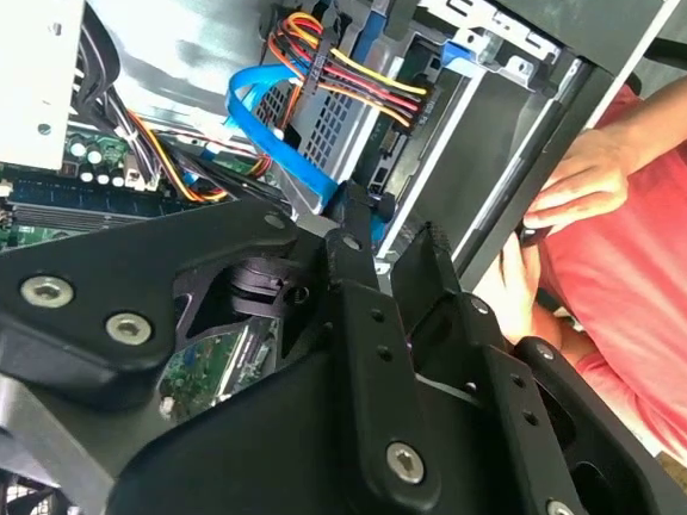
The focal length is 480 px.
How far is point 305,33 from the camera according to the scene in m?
0.186

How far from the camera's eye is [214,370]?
0.383 m

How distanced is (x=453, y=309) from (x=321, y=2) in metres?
0.212

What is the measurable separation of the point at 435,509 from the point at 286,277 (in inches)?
2.44

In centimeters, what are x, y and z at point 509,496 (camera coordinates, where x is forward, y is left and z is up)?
(6.9, -2.5, -3.5)

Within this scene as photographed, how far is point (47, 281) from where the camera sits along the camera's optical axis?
68 mm

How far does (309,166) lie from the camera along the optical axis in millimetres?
164

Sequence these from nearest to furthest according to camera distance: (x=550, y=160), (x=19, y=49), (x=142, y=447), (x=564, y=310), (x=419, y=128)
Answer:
(x=142, y=447)
(x=19, y=49)
(x=419, y=128)
(x=550, y=160)
(x=564, y=310)

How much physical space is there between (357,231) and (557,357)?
0.196 ft

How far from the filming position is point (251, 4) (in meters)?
0.298

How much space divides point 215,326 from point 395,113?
0.444ft

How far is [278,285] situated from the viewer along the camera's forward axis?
4.47 inches

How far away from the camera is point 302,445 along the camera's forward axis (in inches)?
2.64

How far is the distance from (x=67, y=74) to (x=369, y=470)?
0.461ft

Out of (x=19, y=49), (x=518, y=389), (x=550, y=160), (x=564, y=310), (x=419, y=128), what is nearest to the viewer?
(x=518, y=389)

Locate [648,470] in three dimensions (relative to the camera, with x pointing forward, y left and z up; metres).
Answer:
(0.086, -0.057, -0.040)

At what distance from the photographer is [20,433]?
0.066m

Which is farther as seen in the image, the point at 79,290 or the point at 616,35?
the point at 616,35

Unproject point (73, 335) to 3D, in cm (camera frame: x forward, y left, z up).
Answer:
(6.2, 3.5, -1.0)

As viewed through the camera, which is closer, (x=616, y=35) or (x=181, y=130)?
(x=616, y=35)

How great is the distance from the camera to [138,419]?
0.219 ft

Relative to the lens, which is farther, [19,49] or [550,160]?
[550,160]

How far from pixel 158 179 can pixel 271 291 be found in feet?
0.721
